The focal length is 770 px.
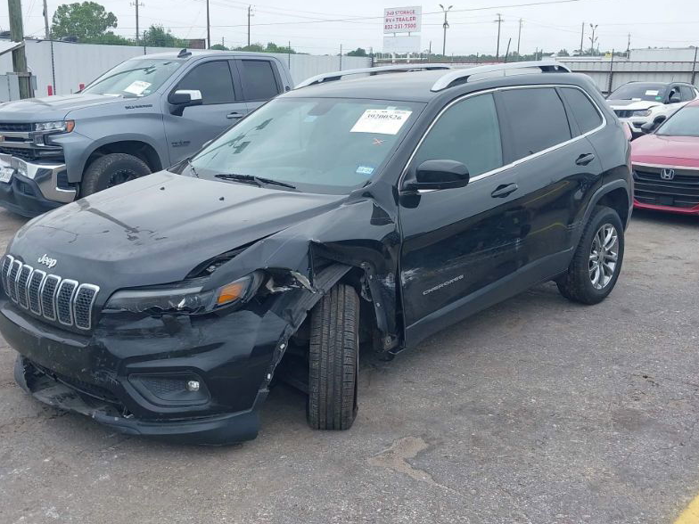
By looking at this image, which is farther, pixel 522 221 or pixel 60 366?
pixel 522 221

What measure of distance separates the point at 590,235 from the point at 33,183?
5547mm

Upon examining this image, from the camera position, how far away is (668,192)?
9332 mm

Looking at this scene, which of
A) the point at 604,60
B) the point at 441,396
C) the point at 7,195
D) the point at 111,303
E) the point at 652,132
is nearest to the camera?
the point at 111,303

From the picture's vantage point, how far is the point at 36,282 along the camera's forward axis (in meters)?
3.65

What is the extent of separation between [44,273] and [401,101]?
90.5 inches

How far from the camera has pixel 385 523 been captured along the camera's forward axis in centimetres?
314

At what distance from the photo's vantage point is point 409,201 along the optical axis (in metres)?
4.24

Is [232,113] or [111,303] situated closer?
[111,303]

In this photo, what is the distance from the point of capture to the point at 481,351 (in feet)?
16.6

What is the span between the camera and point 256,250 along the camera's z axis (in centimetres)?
354

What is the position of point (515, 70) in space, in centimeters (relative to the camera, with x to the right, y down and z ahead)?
(119, -137, 553)

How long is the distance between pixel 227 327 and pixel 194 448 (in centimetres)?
69

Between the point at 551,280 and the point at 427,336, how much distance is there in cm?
162

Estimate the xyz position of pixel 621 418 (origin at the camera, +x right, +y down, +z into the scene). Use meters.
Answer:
(1.44, 0.83, 4.14)

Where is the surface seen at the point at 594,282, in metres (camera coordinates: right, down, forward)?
(1.89, 0.15, 6.00)

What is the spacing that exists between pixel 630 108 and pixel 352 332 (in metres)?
15.6

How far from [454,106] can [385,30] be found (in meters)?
68.4

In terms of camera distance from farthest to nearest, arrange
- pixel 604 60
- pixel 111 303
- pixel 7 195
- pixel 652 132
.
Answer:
pixel 604 60 > pixel 652 132 > pixel 7 195 > pixel 111 303

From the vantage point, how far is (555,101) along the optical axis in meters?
5.68

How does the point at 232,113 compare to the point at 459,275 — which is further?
the point at 232,113

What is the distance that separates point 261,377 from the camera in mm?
3497

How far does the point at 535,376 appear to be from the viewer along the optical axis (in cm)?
469
